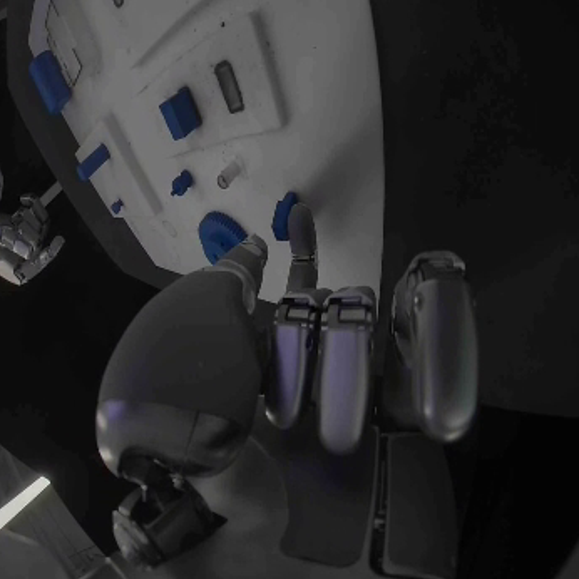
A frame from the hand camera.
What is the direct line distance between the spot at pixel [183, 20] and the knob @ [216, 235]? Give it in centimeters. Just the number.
15
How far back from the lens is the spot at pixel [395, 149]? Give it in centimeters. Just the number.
11
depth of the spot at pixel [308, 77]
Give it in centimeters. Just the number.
9
